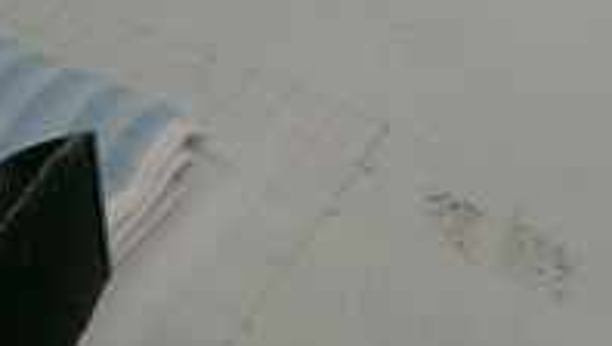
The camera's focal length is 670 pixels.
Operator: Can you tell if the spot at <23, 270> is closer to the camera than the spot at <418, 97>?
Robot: Yep.
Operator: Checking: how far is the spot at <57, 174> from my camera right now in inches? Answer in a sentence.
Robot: The spot at <57, 174> is at a depth of 3.5in.
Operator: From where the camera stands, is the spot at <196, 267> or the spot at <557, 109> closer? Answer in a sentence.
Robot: Checking the spot at <196, 267> against the spot at <557, 109>, the one with less depth is the spot at <196, 267>.
